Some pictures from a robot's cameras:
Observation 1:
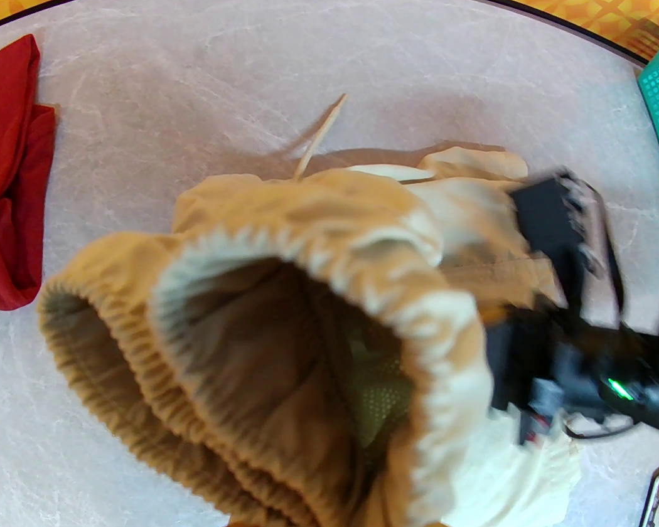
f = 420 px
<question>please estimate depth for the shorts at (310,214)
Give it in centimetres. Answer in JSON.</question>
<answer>{"estimate_cm": 5.5}</answer>
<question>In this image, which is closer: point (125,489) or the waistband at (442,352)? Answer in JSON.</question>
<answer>{"estimate": "waistband at (442,352)"}</answer>
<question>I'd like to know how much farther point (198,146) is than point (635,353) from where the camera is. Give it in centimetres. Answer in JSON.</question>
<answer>{"estimate_cm": 8.7}</answer>
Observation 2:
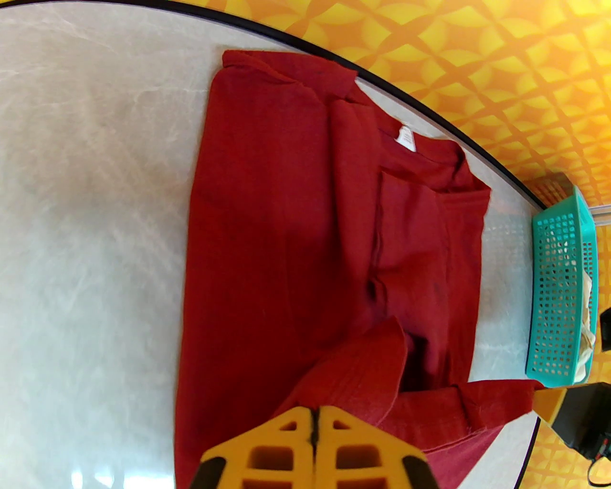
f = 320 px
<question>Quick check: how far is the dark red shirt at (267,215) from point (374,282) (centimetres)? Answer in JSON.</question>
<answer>{"estimate_cm": 9.3}</answer>
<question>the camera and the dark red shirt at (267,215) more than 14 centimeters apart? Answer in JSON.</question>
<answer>{"estimate": true}</answer>
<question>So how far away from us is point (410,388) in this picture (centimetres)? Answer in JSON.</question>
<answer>{"estimate_cm": 24.1}</answer>
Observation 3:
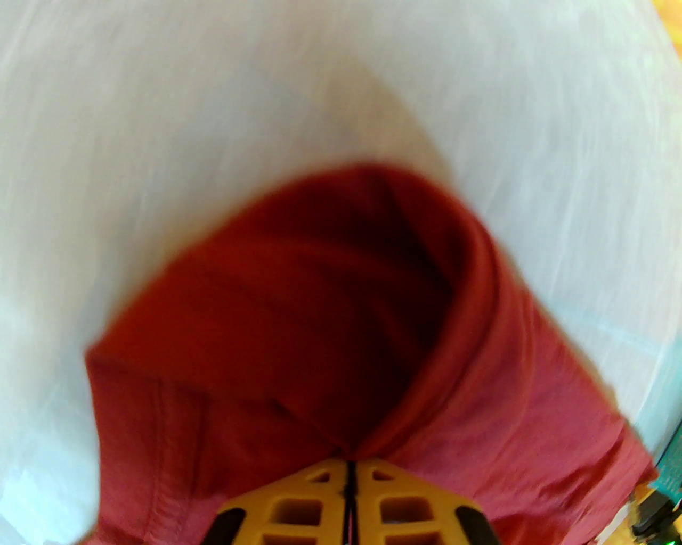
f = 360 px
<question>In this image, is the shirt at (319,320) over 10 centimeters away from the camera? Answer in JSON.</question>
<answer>{"estimate": false}</answer>
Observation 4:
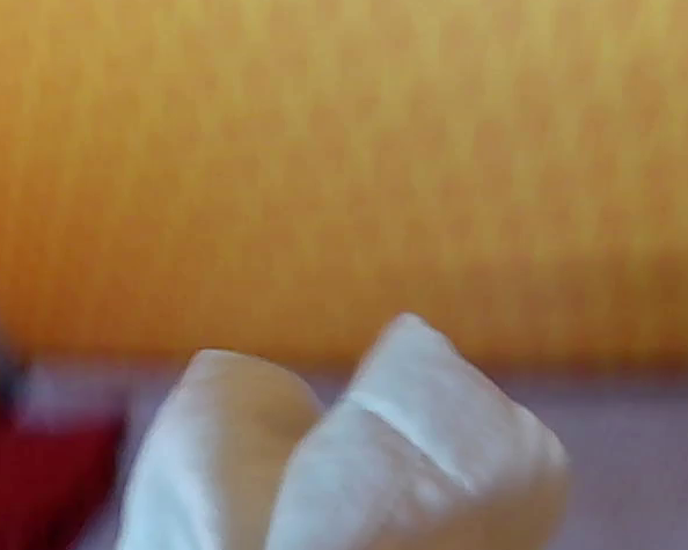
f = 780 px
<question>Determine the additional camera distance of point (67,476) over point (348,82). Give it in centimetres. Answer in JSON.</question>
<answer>{"estimate_cm": 19.4}</answer>
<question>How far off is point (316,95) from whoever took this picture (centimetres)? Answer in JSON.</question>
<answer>{"estimate_cm": 52.7}</answer>
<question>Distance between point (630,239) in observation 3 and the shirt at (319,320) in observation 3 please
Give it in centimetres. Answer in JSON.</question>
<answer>{"estimate_cm": 15.0}</answer>
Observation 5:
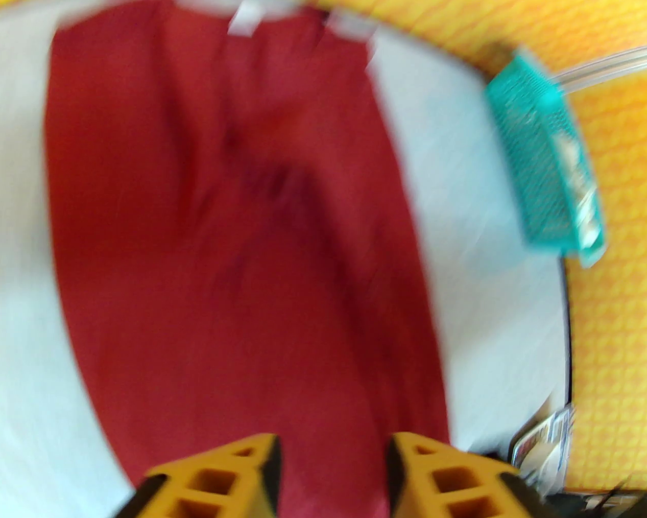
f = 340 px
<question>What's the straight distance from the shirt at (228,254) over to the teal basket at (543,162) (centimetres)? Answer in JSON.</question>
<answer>{"estimate_cm": 44.0}</answer>
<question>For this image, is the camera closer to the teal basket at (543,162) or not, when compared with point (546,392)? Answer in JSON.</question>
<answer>{"estimate": true}</answer>
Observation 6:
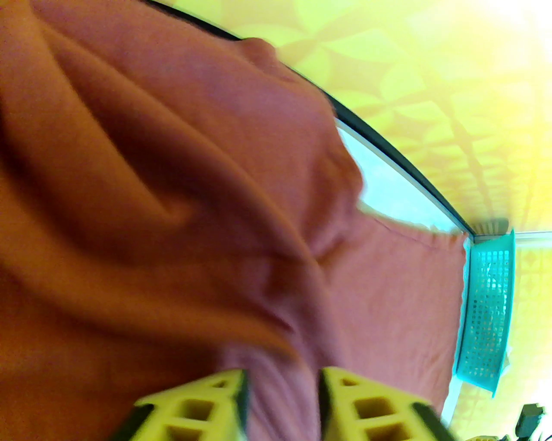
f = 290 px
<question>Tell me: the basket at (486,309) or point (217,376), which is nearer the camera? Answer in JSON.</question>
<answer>{"estimate": "point (217,376)"}</answer>
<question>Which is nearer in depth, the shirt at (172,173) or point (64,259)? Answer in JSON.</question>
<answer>{"estimate": "point (64,259)"}</answer>
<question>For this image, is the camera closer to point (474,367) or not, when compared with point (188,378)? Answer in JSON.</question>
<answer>{"estimate": false}</answer>
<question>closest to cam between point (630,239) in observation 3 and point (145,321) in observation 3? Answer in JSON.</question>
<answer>{"estimate": "point (145,321) in observation 3"}</answer>
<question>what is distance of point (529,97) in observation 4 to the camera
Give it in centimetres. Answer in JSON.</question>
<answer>{"estimate_cm": 48.1}</answer>
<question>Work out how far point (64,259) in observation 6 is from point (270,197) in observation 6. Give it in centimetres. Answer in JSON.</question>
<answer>{"estimate_cm": 8.4}</answer>
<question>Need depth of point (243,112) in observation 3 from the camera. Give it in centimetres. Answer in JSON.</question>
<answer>{"estimate_cm": 6.2}</answer>
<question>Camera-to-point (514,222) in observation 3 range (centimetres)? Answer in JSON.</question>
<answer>{"estimate_cm": 9.2}</answer>
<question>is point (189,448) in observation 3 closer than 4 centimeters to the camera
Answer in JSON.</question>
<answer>{"estimate": false}</answer>
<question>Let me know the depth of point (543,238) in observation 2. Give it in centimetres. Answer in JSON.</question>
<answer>{"estimate_cm": 41.7}</answer>
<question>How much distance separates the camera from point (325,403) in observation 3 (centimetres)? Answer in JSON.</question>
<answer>{"estimate_cm": 8.5}</answer>
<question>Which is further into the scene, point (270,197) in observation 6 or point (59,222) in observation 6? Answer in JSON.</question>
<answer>{"estimate": "point (270,197) in observation 6"}</answer>
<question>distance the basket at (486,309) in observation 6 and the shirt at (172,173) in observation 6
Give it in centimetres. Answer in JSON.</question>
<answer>{"estimate_cm": 59.5}</answer>
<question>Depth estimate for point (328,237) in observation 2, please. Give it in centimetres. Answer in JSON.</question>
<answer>{"estimate_cm": 22.4}</answer>
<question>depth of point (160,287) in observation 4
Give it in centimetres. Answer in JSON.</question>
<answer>{"estimate_cm": 71.4}</answer>
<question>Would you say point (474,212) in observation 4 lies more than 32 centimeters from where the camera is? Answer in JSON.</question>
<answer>{"estimate": true}</answer>
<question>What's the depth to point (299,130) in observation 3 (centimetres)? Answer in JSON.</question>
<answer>{"estimate_cm": 6.7}</answer>
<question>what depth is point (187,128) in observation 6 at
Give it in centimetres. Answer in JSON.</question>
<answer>{"estimate_cm": 8.8}</answer>
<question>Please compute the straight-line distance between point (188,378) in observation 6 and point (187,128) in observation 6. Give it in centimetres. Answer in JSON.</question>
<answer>{"estimate_cm": 8.7}</answer>
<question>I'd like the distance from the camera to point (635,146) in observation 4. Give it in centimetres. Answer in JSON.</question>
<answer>{"estimate_cm": 48.0}</answer>
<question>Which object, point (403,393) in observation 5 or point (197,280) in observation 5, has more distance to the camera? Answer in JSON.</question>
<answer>{"estimate": "point (403,393) in observation 5"}</answer>
